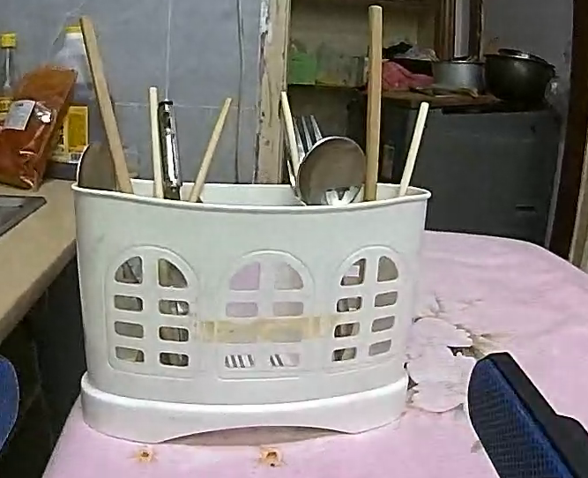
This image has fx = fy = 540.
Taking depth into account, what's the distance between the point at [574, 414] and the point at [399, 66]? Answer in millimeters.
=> about 1869 mm
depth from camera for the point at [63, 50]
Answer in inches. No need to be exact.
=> about 31 in
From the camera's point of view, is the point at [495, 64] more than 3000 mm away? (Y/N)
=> N
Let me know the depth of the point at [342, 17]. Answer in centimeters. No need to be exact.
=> about 215 cm
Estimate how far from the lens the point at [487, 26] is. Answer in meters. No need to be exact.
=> about 1.86 m
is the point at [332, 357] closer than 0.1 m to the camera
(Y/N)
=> N
